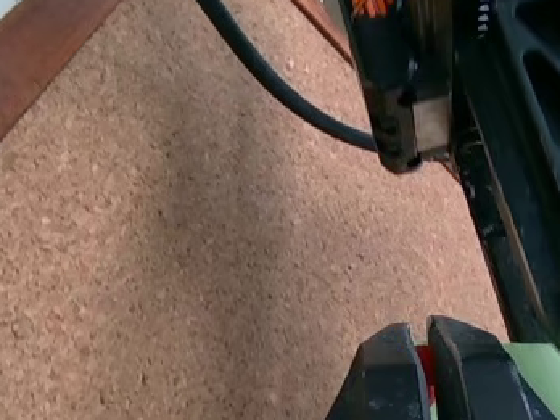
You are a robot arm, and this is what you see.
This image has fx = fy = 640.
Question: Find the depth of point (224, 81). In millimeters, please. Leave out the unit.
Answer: 234

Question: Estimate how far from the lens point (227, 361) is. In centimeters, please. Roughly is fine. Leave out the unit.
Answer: 18

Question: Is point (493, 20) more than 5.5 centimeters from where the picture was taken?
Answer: Yep.

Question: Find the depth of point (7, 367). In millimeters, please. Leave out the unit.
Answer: 137

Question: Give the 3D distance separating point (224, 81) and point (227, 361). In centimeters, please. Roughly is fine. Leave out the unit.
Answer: 10

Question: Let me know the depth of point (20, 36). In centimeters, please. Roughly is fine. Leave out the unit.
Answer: 18

